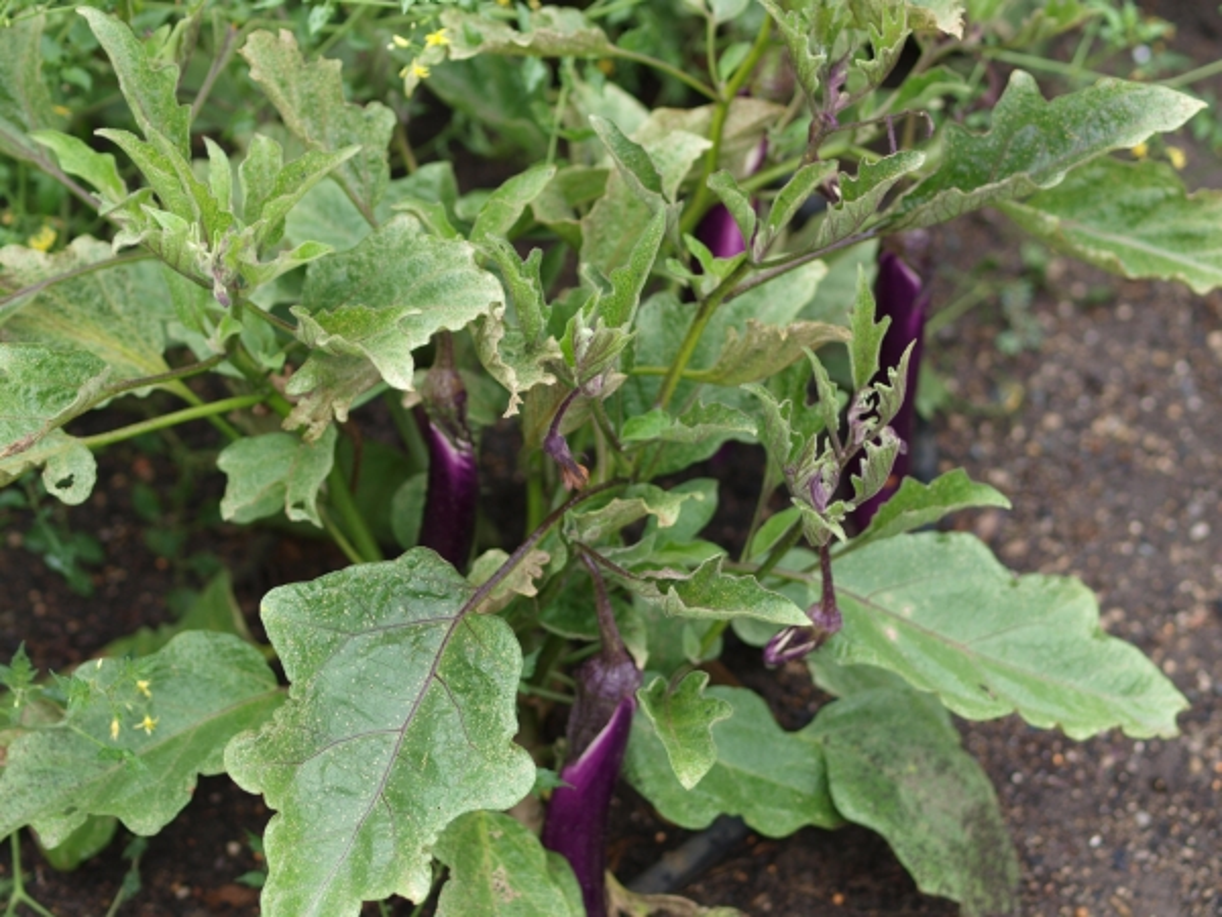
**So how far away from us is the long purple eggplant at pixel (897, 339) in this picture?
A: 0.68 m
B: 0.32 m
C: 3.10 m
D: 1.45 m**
D

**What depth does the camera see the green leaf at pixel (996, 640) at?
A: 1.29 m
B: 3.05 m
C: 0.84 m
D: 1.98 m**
A

